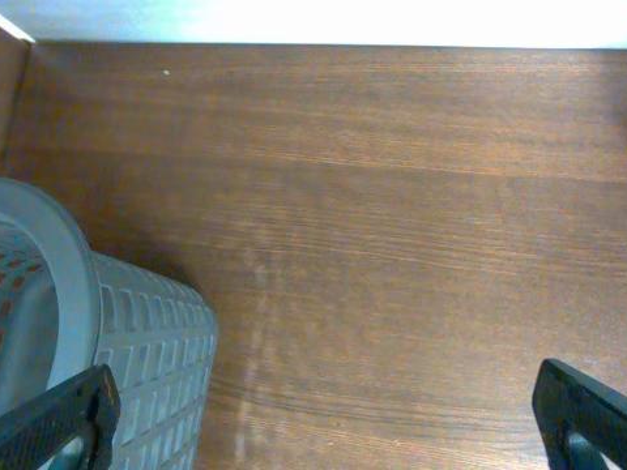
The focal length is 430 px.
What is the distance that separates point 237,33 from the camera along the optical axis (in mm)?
527

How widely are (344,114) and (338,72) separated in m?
0.055

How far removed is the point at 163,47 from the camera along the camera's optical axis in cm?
56.1

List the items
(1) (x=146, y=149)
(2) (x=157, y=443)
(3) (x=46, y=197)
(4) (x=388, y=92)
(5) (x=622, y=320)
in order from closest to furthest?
(3) (x=46, y=197) → (2) (x=157, y=443) → (5) (x=622, y=320) → (4) (x=388, y=92) → (1) (x=146, y=149)

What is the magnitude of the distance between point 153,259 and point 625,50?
581mm

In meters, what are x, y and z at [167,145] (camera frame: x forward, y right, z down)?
(0.532, -0.180, -0.111)

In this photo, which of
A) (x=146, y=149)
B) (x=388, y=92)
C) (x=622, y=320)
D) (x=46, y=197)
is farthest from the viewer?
(x=146, y=149)

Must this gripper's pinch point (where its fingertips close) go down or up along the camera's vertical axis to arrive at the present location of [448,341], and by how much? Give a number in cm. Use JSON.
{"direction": "down", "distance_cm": 7.5}

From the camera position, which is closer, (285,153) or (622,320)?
(622,320)

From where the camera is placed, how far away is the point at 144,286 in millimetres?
307

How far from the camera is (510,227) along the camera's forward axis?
0.436 meters

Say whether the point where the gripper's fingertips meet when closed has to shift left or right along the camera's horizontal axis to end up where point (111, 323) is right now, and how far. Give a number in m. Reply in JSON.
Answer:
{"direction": "left", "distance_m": 0.117}

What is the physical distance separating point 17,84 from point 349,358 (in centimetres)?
57.7

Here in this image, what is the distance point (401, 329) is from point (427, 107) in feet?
0.819

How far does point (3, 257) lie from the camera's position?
0.415 m

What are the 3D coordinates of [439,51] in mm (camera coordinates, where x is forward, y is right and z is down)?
(487, 147, -214)

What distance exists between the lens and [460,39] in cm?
47.6

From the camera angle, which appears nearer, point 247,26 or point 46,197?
point 46,197

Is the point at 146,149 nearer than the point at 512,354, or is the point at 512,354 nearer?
the point at 512,354

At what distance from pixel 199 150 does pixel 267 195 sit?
10.6 cm

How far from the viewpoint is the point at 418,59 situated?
49.0 cm

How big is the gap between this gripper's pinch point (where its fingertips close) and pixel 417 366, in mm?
363

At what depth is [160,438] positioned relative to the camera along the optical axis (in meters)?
0.333

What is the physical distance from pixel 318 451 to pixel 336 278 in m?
0.177

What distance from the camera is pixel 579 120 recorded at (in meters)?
0.442

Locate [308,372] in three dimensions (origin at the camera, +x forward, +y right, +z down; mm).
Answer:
(448, -5, 145)

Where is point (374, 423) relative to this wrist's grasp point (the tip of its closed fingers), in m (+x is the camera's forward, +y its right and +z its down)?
(0.331, 0.059, 0.157)
